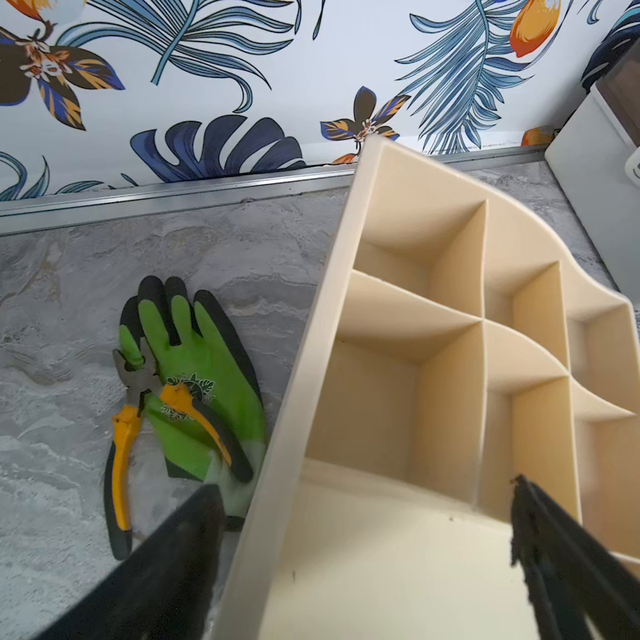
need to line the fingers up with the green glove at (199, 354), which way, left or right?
Left.
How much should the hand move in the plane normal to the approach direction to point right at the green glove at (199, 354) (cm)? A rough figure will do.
16 cm to the left; 11 cm down.
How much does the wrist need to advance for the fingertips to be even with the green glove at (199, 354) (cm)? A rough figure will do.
22 cm.
